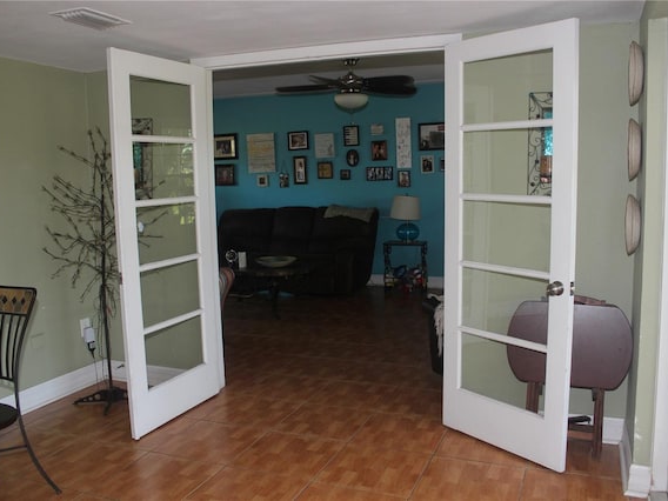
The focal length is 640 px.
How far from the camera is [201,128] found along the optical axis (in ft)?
13.3

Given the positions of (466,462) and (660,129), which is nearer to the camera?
(660,129)

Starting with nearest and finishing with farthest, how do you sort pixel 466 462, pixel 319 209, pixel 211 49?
pixel 466 462
pixel 211 49
pixel 319 209

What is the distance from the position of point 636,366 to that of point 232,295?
5166 millimetres

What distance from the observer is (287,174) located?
8546 millimetres

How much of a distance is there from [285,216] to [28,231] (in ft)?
13.5

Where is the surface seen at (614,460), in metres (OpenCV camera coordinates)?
(1.43, 1.07, 3.21)

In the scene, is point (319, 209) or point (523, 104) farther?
point (319, 209)

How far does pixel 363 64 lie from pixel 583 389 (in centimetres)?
381

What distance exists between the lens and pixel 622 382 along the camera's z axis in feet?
10.9

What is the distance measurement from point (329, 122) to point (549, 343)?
5.74 metres

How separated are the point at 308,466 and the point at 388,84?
139 inches

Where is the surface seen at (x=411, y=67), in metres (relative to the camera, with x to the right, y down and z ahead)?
(0.80, -1.90, 6.59)

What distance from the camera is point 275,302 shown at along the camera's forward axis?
261 inches

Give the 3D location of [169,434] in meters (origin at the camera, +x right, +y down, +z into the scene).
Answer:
(-0.94, 1.06, 3.67)

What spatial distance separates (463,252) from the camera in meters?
3.48

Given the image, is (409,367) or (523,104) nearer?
(523,104)

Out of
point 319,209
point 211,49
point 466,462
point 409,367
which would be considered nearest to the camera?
point 466,462

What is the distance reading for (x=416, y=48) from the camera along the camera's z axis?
359 cm

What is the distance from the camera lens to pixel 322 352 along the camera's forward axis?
17.4ft

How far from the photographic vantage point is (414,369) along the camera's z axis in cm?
472

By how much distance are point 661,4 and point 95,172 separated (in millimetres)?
3724

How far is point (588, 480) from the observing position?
9.89 ft
